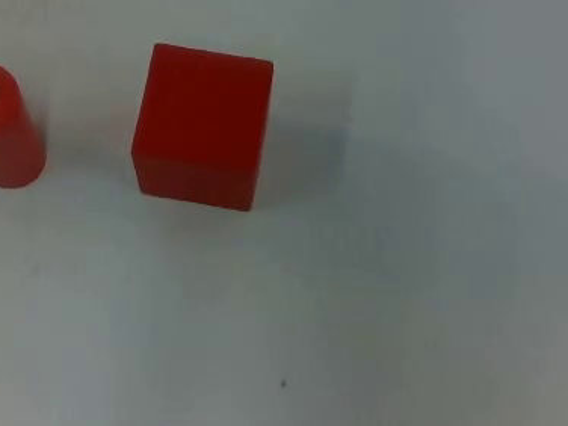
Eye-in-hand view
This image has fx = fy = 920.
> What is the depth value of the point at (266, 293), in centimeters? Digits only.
37.9
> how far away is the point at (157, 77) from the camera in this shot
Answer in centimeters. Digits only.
35.4
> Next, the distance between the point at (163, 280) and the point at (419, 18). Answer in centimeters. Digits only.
16.8
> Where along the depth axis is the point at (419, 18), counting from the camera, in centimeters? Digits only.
42.9
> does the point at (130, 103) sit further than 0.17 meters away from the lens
yep
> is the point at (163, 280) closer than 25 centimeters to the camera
nope
